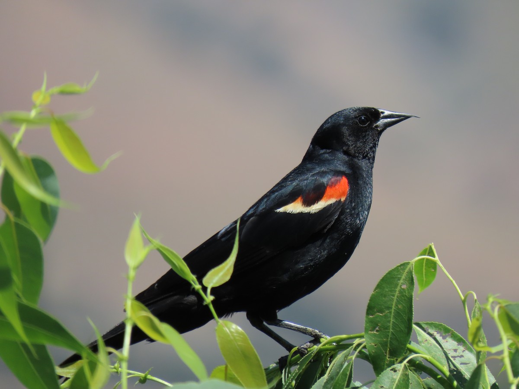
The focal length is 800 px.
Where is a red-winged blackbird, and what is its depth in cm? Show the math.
Location: (281, 234)
Edges: (65, 361), (411, 115)
Apparent span = √((411 - 65)² + (361 - 115)²) = 425 px
True span ≈ 20.5 cm
Depth = focal length · true span / apparent span = 800 · 20.5 / 425 = 38.6 cm
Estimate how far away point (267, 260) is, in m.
0.381
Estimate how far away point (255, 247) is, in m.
0.385
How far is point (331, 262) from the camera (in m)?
0.383
